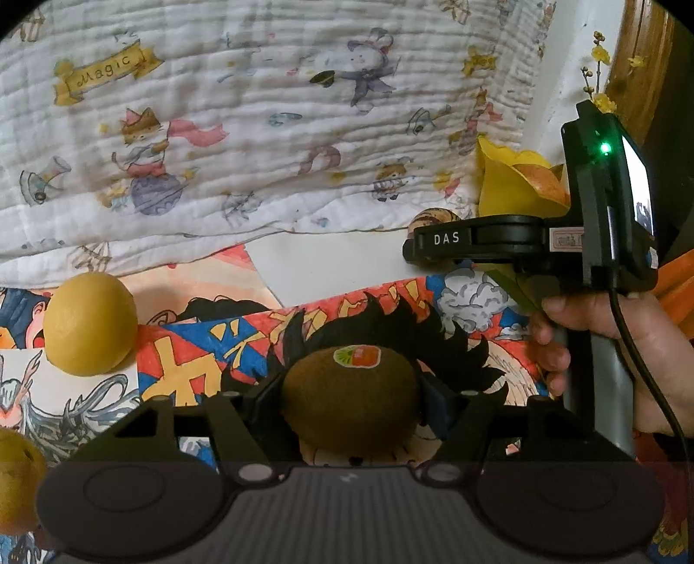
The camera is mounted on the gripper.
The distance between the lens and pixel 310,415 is 12.4 cm.
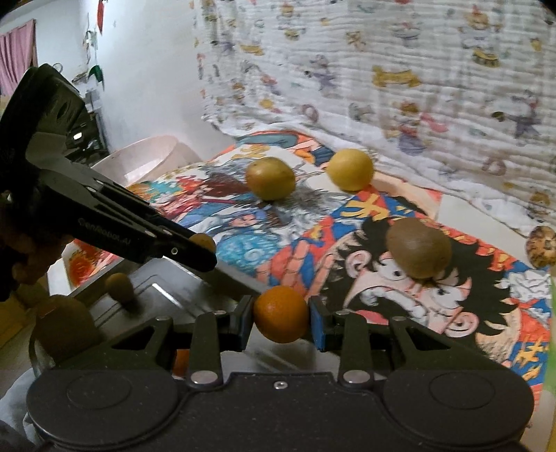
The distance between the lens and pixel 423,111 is 28.2 cm.
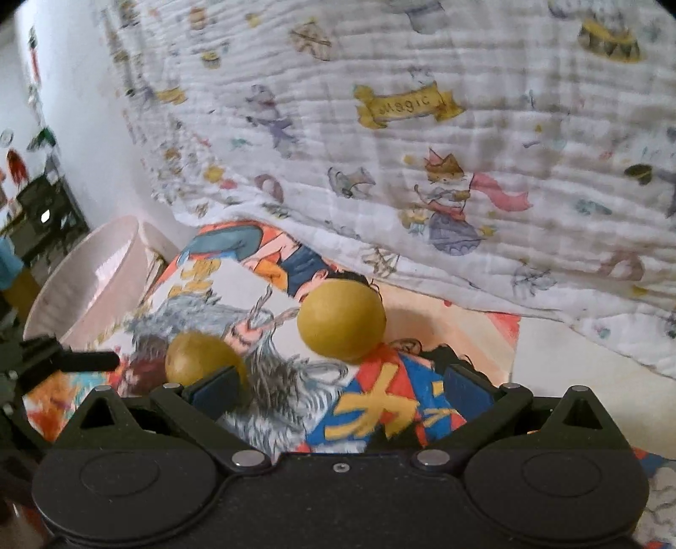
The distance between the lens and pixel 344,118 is 20.3 cm.
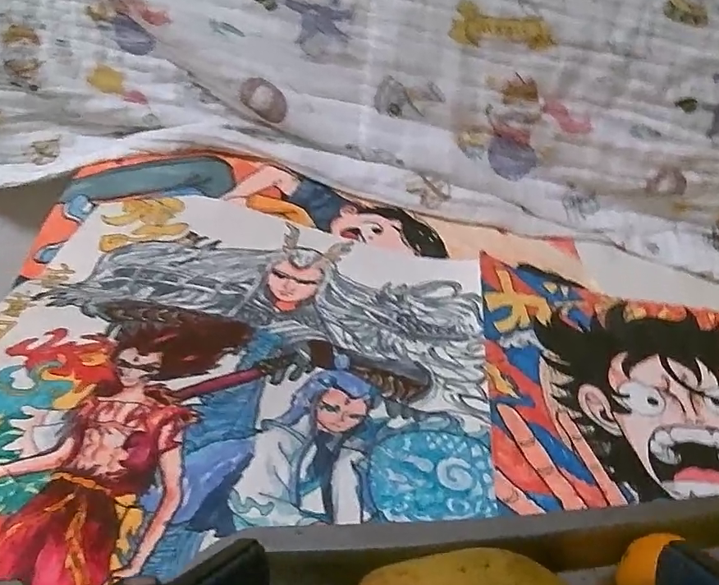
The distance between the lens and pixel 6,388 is 23.1 cm.
